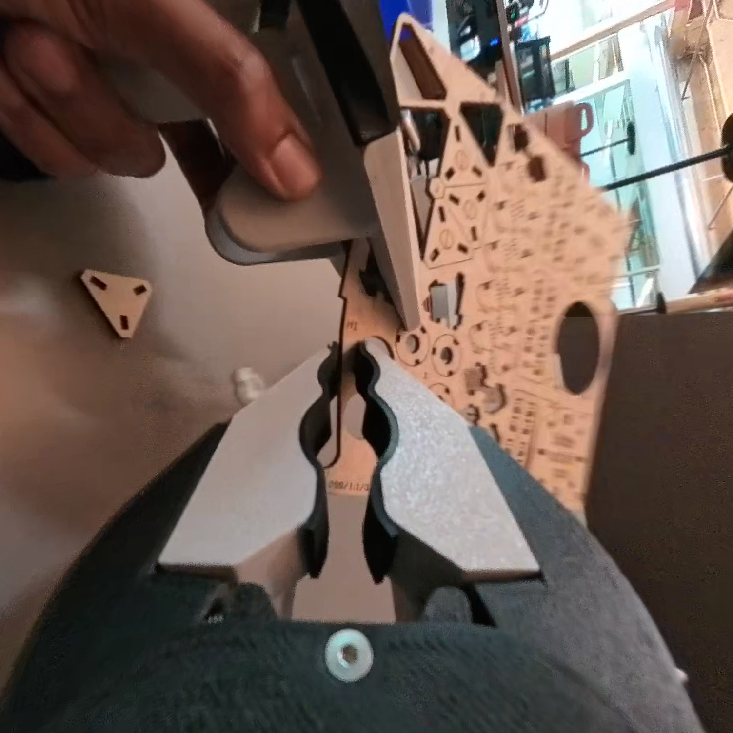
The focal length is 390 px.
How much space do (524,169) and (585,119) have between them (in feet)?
7.485

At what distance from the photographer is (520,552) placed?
0.216 feet

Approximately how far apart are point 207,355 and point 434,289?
0.120 meters

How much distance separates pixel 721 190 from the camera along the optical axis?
513.6 centimetres

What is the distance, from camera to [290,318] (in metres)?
0.267

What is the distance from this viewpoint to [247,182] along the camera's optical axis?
0.389 ft

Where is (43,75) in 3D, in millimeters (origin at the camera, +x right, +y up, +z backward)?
(-76, 68, -93)

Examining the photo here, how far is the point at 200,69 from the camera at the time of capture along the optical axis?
0.306 feet

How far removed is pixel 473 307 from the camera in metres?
0.166

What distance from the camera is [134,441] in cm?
16.0

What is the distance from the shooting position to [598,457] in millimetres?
388

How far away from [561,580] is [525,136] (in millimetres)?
174

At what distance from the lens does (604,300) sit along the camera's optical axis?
7.84 inches

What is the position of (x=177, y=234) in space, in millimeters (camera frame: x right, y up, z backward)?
(-95, 65, -195)

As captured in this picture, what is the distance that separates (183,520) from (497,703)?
5.5 centimetres

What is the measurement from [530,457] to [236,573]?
16.0 centimetres

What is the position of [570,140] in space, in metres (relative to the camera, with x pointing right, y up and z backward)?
(0.942, 1.043, -1.922)

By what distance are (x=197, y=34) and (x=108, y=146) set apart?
4.4 cm
